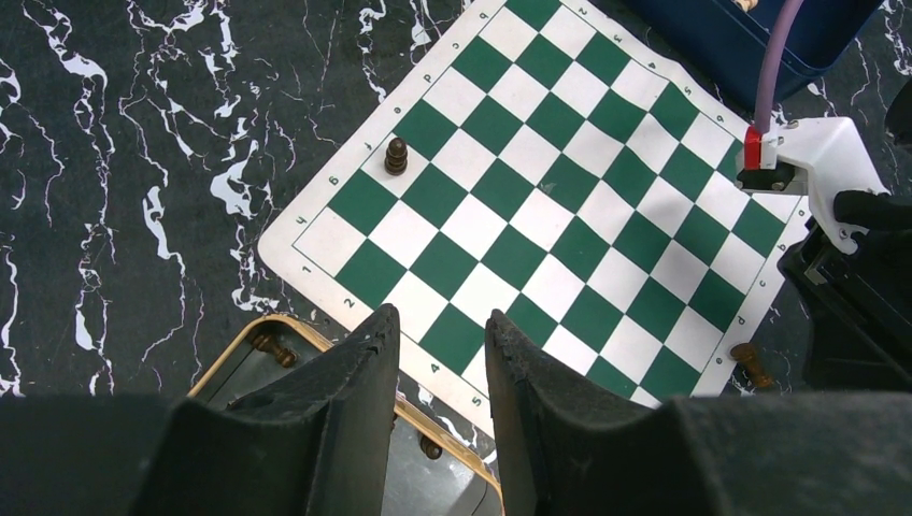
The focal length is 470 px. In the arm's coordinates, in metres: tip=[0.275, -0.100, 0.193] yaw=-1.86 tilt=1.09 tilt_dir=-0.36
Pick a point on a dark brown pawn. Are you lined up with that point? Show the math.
Dark brown pawn: at (397, 151)
Spot straight below the gripper: (406, 339)
Error right in the picture: about -0.011 m
Error up in the picture: about 0.121 m
Picture right, in the arm's axes = (cos(yaw), sin(yaw)) = (cos(-1.86), sin(-1.86)) = (-0.285, -0.958)
Picture up, in the arm's axes = (-sin(yaw), cos(yaw)) = (0.958, -0.285)
Move = error right * picture right + error up * picture up = -0.011 * (-0.285, -0.958) + 0.121 * (0.958, -0.285) = (0.119, -0.024) m
Goal = tip + move = (0.275, -0.100) + (0.119, -0.024) = (0.394, -0.124) m
Distance to move = sqrt(0.119^2 + (-0.024)^2) = 0.121 m
Lined up (within 0.02 m)? 0.121 >= 0.02, so no
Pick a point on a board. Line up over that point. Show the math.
Board: at (565, 215)
Spot straight below the gripper: (406, 339)
Error right in the picture: about 0.117 m
Error up in the picture: about 0.093 m
Picture right, in the arm's axes = (cos(yaw), sin(yaw)) = (cos(-1.86), sin(-1.86)) = (-0.285, -0.958)
Picture up, in the arm's axes = (-sin(yaw), cos(yaw)) = (0.958, -0.285)
Move = error right * picture right + error up * picture up = 0.117 * (-0.285, -0.958) + 0.093 * (0.958, -0.285) = (0.056, -0.139) m
Goal = tip + move = (0.275, -0.100) + (0.056, -0.139) = (0.331, -0.239) m
Distance to move = sqrt(0.056^2 + (-0.139)^2) = 0.150 m
Already lined up (within 0.02 m)? 0.150 >= 0.02, so no
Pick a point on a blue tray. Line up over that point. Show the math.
Blue tray: at (716, 34)
Spot straight below the gripper: (406, 339)
Error right in the picture: about 0.236 m
Error up in the picture: about 0.237 m
Picture right, in the arm's axes = (cos(yaw), sin(yaw)) = (cos(-1.86), sin(-1.86)) = (-0.285, -0.958)
Picture up, in the arm's axes = (-sin(yaw), cos(yaw)) = (0.958, -0.285)
Move = error right * picture right + error up * picture up = 0.236 * (-0.285, -0.958) + 0.237 * (0.958, -0.285) = (0.160, -0.294) m
Goal = tip + move = (0.275, -0.100) + (0.160, -0.294) = (0.435, -0.394) m
Distance to move = sqrt(0.160^2 + (-0.294)^2) = 0.335 m
Already lined up (within 0.02 m)? 0.335 >= 0.02, so no
